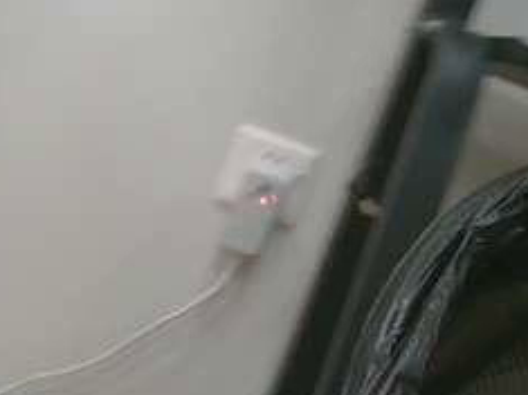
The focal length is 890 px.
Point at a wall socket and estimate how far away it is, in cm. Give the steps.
Pixel: (259, 151)
Edge pixels: (226, 160), (304, 187)
Size in the image = sqrt((304 - 226)**2 + (187 - 160)**2) = 83 px
True size ~ 8.4 cm
Depth = focal length * true size / size in the image = 890 * 8.4 / 83 = 90.1 cm
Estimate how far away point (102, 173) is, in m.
0.902
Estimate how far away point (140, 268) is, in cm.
92.5
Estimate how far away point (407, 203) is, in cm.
63.8
